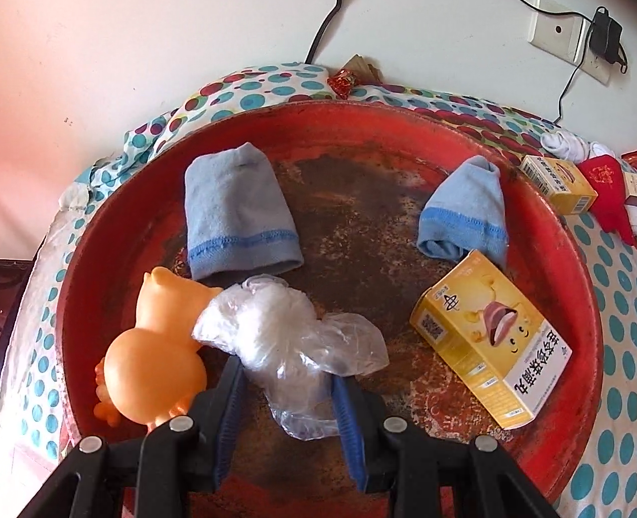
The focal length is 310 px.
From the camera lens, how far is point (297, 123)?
0.815 feet

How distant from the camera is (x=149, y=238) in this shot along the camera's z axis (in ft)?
0.650

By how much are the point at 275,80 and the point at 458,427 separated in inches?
13.84

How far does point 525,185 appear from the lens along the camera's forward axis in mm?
188

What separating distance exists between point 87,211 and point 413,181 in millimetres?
522

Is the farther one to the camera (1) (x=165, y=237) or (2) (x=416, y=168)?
(2) (x=416, y=168)

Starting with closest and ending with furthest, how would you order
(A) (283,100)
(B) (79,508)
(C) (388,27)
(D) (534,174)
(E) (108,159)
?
(B) (79,508) < (D) (534,174) < (A) (283,100) < (C) (388,27) < (E) (108,159)

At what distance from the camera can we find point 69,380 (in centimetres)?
10.2

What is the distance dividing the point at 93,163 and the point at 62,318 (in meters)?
0.520

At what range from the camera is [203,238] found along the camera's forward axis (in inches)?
6.32

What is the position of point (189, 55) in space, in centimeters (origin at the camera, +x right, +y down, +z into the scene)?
(-16.7, -28.7, 33.0)

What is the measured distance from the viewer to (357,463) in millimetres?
65

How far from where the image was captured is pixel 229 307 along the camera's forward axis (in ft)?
0.387

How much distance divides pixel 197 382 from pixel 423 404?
4.35 inches

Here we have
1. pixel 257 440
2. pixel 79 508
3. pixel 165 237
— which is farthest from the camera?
pixel 165 237

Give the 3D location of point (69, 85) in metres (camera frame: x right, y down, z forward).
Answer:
(-0.404, -0.309, 0.327)

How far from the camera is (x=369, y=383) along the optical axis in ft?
0.476

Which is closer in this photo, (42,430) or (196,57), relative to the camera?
(42,430)

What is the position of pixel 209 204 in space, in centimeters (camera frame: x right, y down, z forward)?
(-6.2, -3.2, 16.7)

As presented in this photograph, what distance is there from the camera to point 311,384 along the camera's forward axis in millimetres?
103

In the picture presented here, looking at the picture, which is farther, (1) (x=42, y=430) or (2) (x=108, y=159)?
(2) (x=108, y=159)

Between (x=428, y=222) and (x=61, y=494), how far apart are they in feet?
0.678

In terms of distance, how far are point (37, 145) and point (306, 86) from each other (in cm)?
58.8
